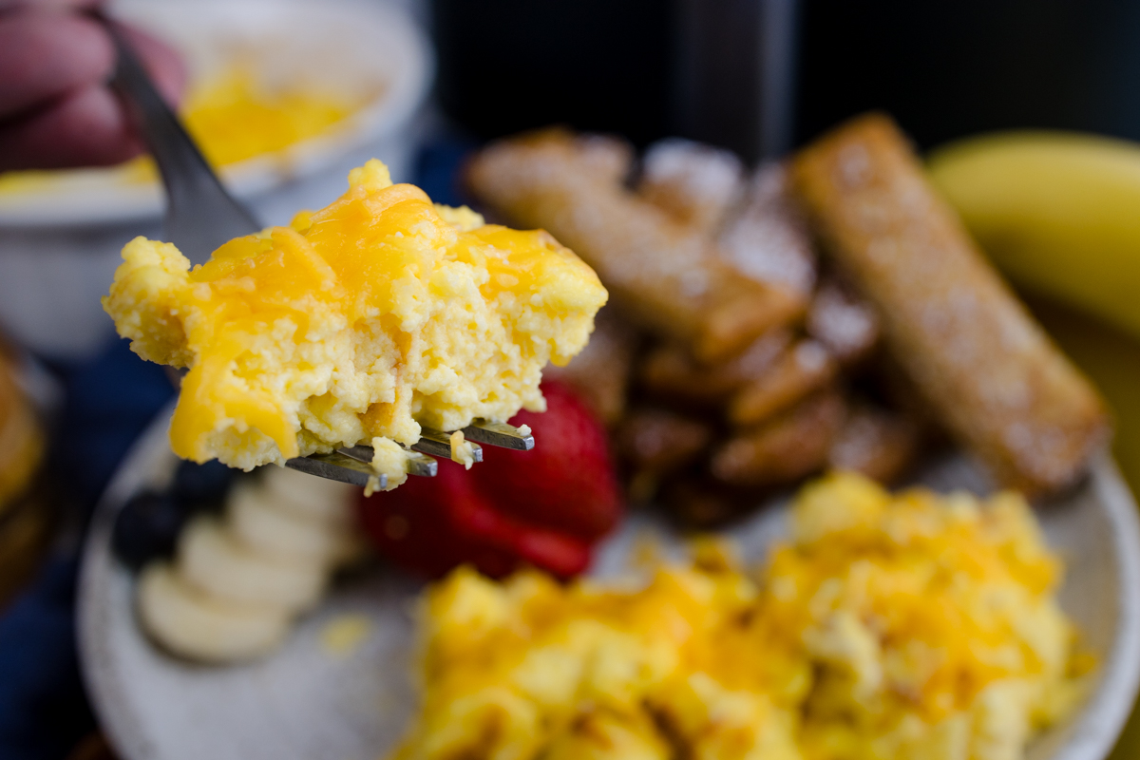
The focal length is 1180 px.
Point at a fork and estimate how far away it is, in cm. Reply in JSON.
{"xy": [232, 218], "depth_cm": 18.4}
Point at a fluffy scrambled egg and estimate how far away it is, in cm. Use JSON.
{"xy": [352, 324], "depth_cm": 13.9}
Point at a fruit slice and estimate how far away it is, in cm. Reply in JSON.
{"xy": [204, 620], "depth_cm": 21.3}
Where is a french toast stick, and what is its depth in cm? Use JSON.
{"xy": [948, 309], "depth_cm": 24.9}
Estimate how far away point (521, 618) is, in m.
0.20
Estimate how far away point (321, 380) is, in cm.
13.8
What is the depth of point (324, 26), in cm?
34.3
